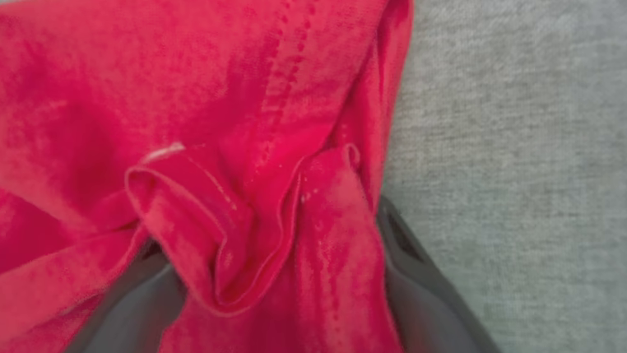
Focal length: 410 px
**Give the depth of the spot at pixel column 584, row 351 relative to the camera. A rough figure will do. Reply in plain English.**
Looks like 93mm.

**The spot at pixel column 617, row 120 — depth? A rough figure will do. Reply in plain English.**
About 85mm from the camera.

**What's the distance from my viewpoint to the spot at pixel column 75, row 253? A rough figure will do. Reply in plain English.**
It's 97mm away.

**Quick one: depth of the spot at pixel column 571, row 208? A rough figure will do. Reply in plain English.**
89mm.

**If you stretched a string from the spot at pixel column 601, row 103 straight to the spot at pixel column 584, row 291, how long would it be? A rough figure will do. Reply in plain English.**
They're about 39mm apart.

